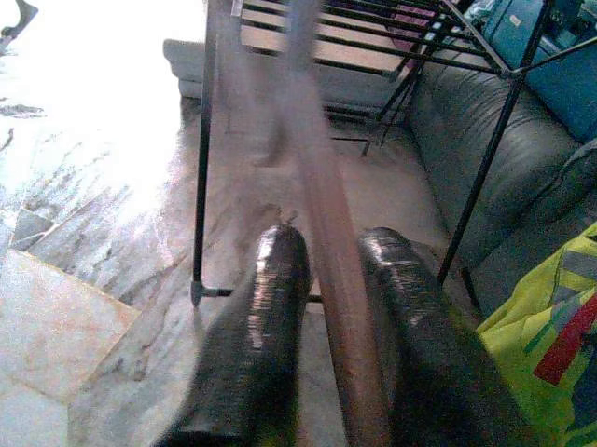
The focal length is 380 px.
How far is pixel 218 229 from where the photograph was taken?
90.7 centimetres

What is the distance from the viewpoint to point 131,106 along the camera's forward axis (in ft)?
3.801

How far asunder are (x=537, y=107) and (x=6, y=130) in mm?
1288

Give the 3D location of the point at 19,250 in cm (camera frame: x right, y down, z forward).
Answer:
(-57.6, 6.0, 77.6)

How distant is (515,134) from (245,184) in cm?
64.7

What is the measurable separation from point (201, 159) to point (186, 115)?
0.634 meters

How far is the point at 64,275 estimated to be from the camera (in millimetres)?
759

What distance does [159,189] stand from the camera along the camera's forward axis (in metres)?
0.956

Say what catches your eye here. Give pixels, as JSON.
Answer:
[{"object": "pale pink hanger", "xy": [328, 279]}]

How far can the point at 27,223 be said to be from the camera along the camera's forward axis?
819 mm

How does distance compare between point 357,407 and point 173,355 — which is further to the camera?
point 173,355

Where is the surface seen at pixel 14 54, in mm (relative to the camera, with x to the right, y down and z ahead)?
(-917, -538, 1217)

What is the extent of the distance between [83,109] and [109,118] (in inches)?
3.34

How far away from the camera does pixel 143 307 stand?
2.450 feet

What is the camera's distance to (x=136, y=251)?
824 millimetres

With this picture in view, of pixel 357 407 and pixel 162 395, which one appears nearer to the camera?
pixel 357 407

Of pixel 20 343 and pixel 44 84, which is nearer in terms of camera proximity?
pixel 20 343

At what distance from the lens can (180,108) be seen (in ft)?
3.945
